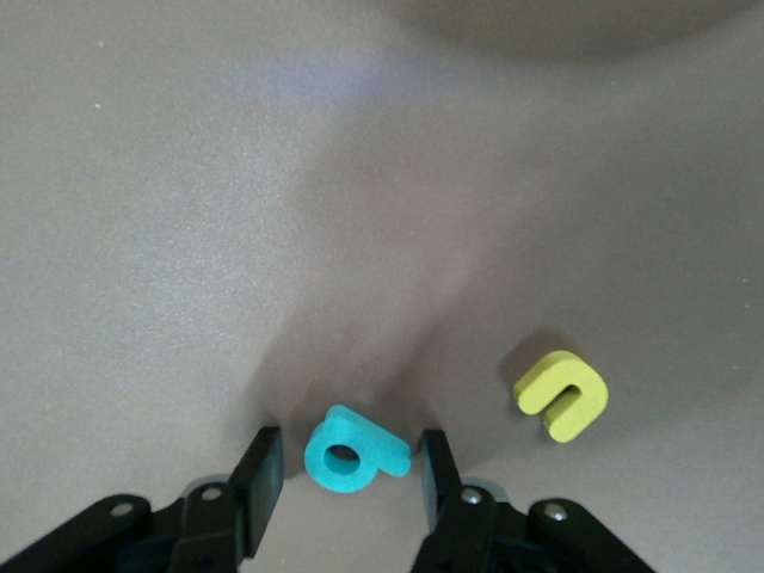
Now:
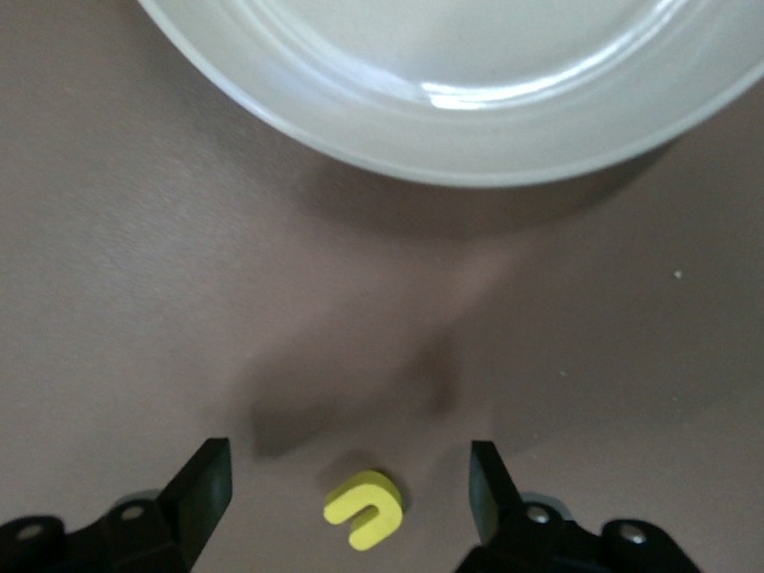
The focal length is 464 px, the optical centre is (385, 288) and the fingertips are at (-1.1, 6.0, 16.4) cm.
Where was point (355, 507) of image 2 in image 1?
[552, 390]
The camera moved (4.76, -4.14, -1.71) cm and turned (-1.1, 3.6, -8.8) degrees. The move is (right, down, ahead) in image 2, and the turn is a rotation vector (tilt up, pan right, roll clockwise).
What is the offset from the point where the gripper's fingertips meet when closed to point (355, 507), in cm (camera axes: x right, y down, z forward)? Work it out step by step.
In image 1: (552, 390)
Lens distortion: small
Without the rotation = (552, 390) rotated by (1.1, -3.6, 8.8) degrees = (503, 400)
Shift in x = 503 - 355 = 148 px
Pixels from centre = 503 - 385 = 118 px
Depth = (focal length * move right - pixels from centre * move ahead) / shift = (464 * 4.76 - 118 * (-1.71)) / 148 = (2208.64 - (-201.78)) / 148 = 2410.42 / 148 = 16.3 cm
Right of the camera = (x - centre x) * depth / focal length = (355 - 385) * 16.3 / 464 = -1.1 cm
Down from the camera = (y - centre y) * depth / focal length = (507 - 288) * 16.3 / 464 = 7.7 cm
From the fingertips = (right, down, depth) - fingertips = (-1.1, 7.7, 16.3) - (-1.1, 6.0, 16.4) = (0.0, 1.7, -0.1) cm
Would closing now pinch that exact spot? maybe
